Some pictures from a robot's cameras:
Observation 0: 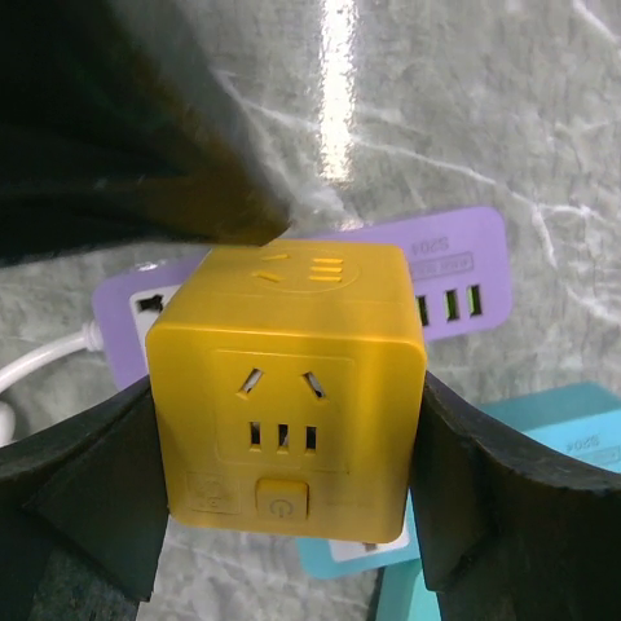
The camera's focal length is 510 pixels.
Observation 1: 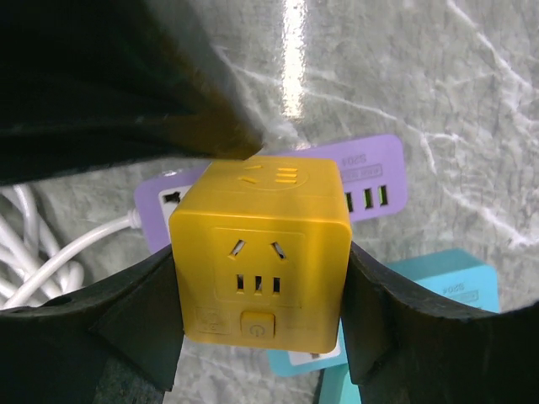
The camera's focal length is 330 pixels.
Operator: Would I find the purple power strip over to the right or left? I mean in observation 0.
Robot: right
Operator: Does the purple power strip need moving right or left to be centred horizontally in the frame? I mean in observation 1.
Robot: left
